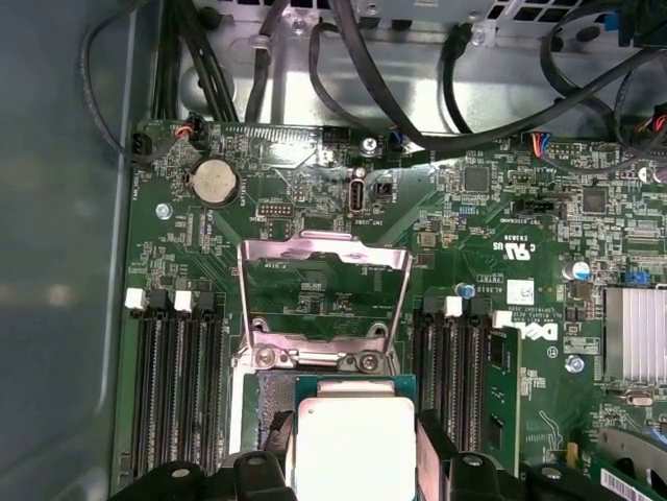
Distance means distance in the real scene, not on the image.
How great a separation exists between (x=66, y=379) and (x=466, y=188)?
18.8cm

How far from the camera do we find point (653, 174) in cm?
20.1

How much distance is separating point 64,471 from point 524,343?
202 mm

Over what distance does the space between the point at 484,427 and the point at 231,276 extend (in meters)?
0.134

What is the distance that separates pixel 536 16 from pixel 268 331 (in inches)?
8.01

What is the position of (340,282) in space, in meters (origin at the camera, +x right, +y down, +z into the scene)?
(0.004, 0.012, 0.194)

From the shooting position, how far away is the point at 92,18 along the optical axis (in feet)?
0.531

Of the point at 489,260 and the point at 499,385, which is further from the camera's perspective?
the point at 489,260

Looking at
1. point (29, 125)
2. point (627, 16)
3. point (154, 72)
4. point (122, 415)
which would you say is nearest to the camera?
point (29, 125)

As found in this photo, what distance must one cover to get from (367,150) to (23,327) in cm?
15.2

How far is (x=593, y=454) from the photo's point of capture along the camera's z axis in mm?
172

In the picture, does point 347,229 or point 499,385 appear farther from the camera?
point 347,229

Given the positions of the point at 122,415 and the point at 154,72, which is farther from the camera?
the point at 154,72

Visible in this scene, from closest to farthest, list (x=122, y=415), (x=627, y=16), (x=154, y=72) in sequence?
1. (x=627, y=16)
2. (x=122, y=415)
3. (x=154, y=72)

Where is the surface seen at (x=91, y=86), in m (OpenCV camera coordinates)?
(-0.092, -0.065, 0.156)

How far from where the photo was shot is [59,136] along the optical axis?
14.6 centimetres

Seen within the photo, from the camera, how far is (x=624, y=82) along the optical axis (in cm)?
19.3

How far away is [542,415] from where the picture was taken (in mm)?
193

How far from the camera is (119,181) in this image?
188mm

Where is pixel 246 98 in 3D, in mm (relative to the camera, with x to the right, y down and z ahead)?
(-45, -82, 215)

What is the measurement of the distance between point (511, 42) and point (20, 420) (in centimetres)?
27.1

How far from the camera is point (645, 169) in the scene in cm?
20.1

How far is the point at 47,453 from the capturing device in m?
0.146
